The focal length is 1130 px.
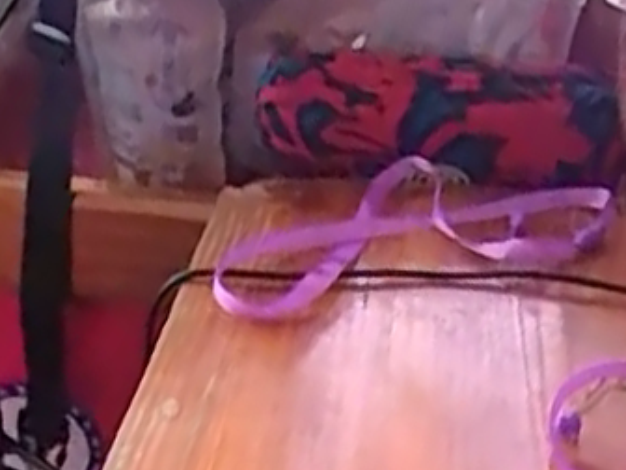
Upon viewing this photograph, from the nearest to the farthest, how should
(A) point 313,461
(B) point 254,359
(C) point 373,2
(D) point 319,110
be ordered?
(A) point 313,461, (B) point 254,359, (D) point 319,110, (C) point 373,2

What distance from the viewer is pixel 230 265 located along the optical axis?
50.0 centimetres

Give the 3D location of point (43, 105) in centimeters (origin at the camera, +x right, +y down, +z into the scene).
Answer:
(-14.0, -6.8, 60.9)

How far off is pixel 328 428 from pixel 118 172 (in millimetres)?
312

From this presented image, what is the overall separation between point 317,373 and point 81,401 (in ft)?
1.029

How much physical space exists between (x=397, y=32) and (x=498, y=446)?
0.295m

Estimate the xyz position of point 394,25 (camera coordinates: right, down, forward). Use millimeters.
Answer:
(44, -113, 610)

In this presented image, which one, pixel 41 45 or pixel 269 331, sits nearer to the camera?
pixel 269 331

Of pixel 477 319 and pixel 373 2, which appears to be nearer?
pixel 477 319

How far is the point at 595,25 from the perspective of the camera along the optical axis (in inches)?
22.59

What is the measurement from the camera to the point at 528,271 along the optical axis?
18.97 inches

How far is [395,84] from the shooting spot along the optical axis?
0.566 m

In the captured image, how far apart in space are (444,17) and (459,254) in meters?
0.153

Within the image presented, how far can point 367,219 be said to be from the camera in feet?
1.751

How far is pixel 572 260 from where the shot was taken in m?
0.490

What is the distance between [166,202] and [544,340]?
10.54 inches

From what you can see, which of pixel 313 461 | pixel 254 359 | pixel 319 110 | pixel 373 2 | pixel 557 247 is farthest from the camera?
pixel 373 2

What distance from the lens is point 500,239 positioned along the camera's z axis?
1.658ft

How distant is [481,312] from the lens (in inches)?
18.21

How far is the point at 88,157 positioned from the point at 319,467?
306mm

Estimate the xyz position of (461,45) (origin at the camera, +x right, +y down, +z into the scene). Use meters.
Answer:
(0.077, -0.098, 0.582)

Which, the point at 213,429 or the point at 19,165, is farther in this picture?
the point at 19,165

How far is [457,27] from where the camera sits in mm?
588
